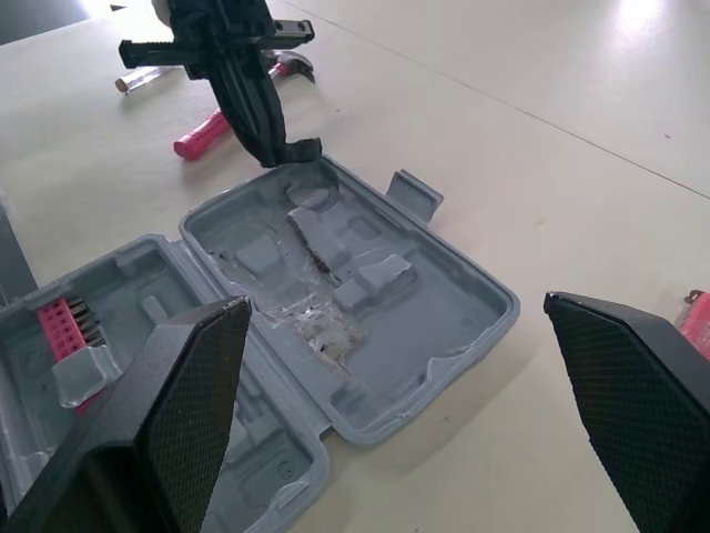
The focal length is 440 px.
nearer the camera, the surface at (x=166, y=274) or the surface at (x=244, y=509): surface at (x=244, y=509)
the surface at (x=20, y=46) depth estimate (centimeters): 55.3
depth to the surface at (x=170, y=89) (centimeters): 45.9
the surface at (x=675, y=43) z distance from camera (centimeters): 47.0
camera-to-surface at (x=358, y=136) distance (centimeters): 38.6
depth at the surface at (x=358, y=459) (centimeters): 20.5
